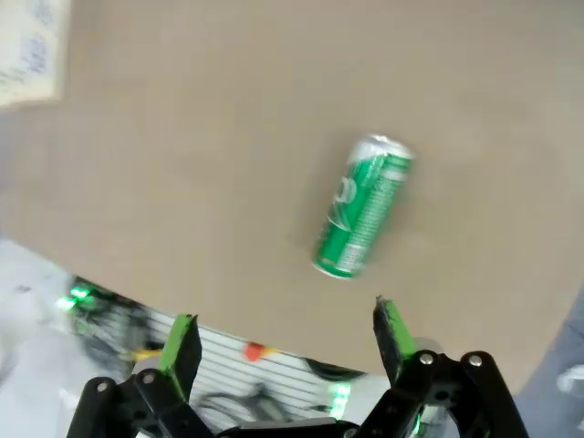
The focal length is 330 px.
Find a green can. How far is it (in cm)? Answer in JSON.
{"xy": [378, 164], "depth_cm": 27.3}
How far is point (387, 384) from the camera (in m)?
0.51
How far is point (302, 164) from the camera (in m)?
0.35
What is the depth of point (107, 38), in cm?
37.3
